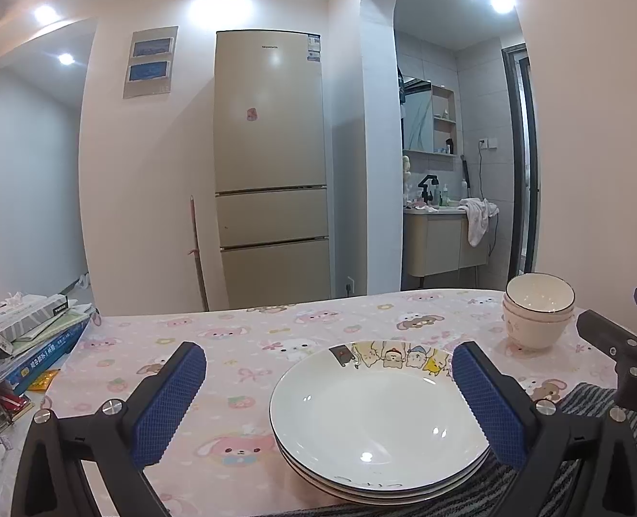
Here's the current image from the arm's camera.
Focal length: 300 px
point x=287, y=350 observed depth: 0.4 meters
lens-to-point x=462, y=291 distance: 0.6 meters
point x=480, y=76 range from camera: 1.8 meters
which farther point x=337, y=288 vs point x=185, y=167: point x=337, y=288
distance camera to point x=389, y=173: 1.6 meters
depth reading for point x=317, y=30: 1.6 meters
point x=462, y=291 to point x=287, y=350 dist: 0.4 meters
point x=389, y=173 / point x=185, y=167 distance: 1.2 meters
